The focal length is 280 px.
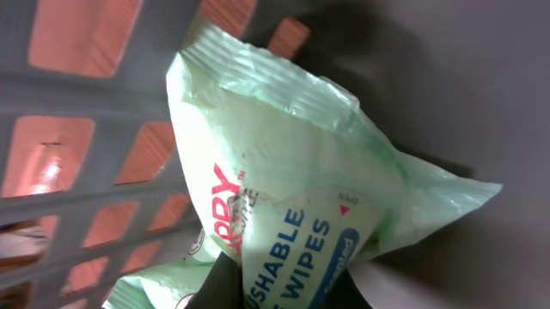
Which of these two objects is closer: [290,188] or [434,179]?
[290,188]

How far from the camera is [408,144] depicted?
0.115 metres

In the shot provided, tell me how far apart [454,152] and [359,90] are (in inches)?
1.79

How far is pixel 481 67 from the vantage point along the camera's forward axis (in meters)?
0.100

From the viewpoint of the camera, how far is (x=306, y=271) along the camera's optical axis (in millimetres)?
65

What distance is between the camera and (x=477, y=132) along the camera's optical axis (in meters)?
0.102

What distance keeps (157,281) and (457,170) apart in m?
0.120

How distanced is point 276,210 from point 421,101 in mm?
82

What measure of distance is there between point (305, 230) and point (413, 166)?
5.5 centimetres

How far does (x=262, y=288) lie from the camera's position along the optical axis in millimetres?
65

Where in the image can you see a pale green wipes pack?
(292, 197)

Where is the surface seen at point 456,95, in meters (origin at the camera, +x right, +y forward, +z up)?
(0.068, 0.105, 0.023)

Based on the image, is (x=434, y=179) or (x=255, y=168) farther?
(x=434, y=179)

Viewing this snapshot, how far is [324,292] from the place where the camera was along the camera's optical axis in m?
0.066

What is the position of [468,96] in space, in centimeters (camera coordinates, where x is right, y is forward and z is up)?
(7.1, 10.3, 2.2)

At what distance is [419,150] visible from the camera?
11.3 cm

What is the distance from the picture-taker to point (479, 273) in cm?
10.9
